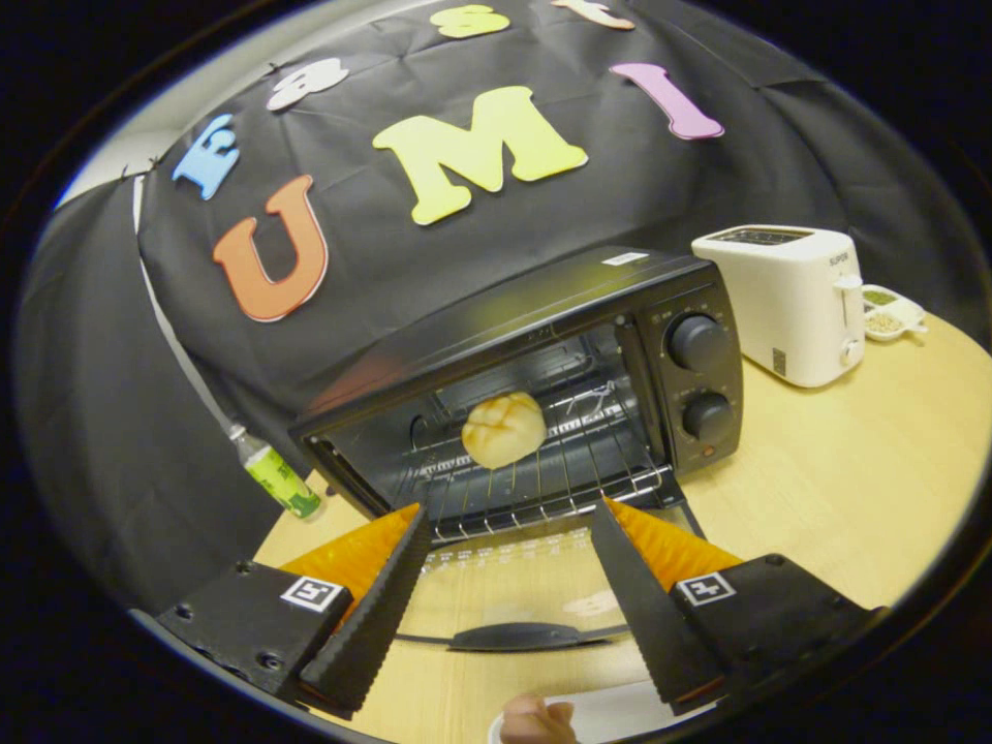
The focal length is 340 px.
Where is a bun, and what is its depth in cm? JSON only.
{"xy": [503, 428], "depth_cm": 25.3}
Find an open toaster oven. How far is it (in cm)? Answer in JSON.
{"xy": [553, 393], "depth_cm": 41.0}
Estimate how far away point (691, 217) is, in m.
0.49
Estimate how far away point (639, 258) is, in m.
0.23
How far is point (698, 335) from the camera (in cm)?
16.3
